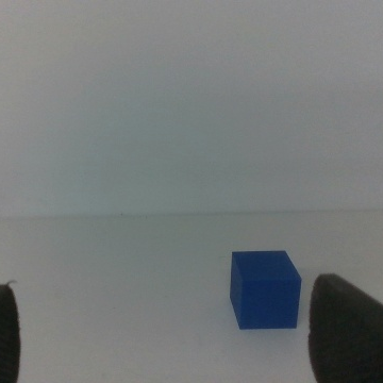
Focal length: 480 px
Work out how far left or right the blue cube at column 266, row 290 is from the claw. 3.9 inches right.
Give me the depth of the blue cube at column 266, row 290. Approx. 16.3 inches.
